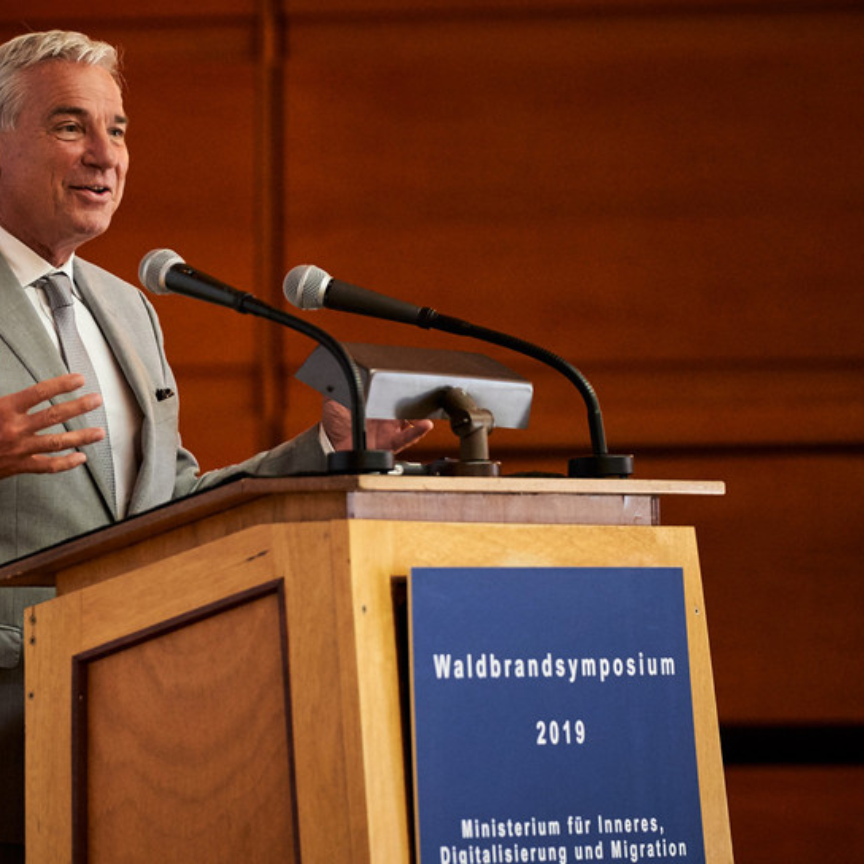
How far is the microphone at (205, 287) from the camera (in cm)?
634.6
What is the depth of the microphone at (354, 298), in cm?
638.6
